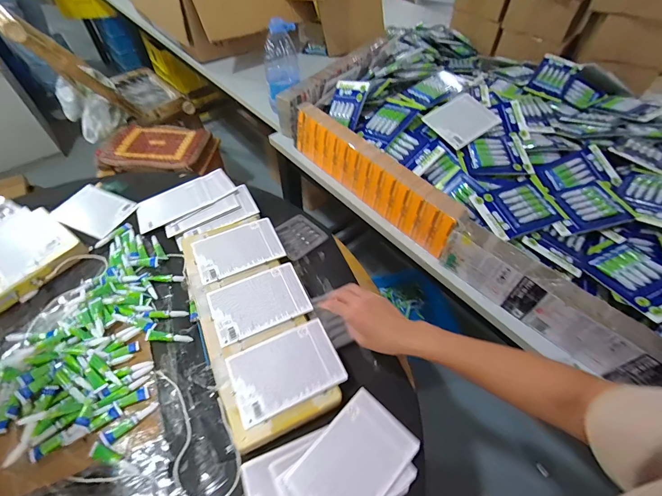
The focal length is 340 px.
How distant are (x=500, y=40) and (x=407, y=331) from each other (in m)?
1.311

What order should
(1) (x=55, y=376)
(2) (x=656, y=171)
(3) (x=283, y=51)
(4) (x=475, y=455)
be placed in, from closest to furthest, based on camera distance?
1. (1) (x=55, y=376)
2. (2) (x=656, y=171)
3. (3) (x=283, y=51)
4. (4) (x=475, y=455)

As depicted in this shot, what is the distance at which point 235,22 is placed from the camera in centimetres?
116.9

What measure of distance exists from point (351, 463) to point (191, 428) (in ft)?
0.821

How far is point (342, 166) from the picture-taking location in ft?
2.731

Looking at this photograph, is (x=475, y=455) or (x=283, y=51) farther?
(x=475, y=455)

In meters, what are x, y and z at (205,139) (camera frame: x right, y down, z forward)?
(-0.467, -0.405, 1.249)

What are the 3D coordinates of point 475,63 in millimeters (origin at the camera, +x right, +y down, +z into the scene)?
(530, -675, 1230)

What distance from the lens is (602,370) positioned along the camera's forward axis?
55.7 cm

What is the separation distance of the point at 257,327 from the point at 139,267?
302mm

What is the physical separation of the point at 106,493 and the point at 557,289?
0.736 meters

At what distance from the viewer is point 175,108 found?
1.451 metres

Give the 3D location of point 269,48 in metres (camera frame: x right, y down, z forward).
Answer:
(-0.172, -0.558, 0.938)

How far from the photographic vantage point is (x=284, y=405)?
0.510 m

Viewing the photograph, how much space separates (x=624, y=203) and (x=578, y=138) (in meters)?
0.229

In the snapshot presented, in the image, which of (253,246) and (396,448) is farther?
(253,246)

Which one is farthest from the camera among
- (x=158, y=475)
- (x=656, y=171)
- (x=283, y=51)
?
(x=283, y=51)

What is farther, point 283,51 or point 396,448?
point 283,51

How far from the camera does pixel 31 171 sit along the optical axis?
2.033 meters

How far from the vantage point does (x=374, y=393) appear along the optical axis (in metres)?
0.542

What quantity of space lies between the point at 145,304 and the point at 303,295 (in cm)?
30.2

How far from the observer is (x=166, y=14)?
122.5 centimetres

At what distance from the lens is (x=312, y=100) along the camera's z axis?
974 millimetres
